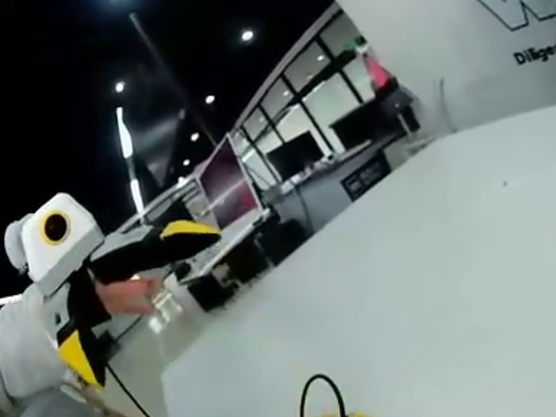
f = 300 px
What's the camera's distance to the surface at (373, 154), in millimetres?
2213 millimetres.
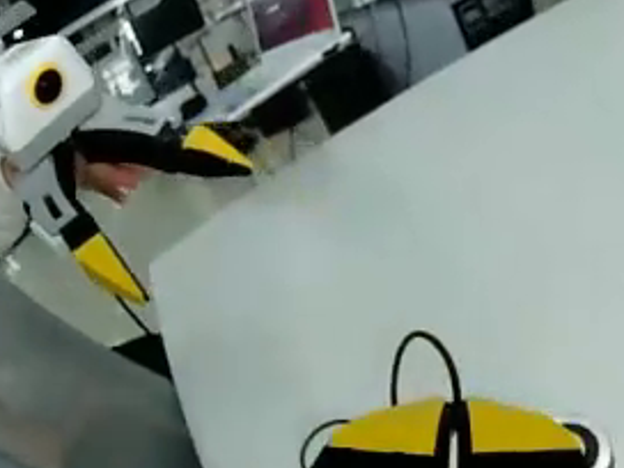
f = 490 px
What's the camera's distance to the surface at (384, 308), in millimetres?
346 millimetres.
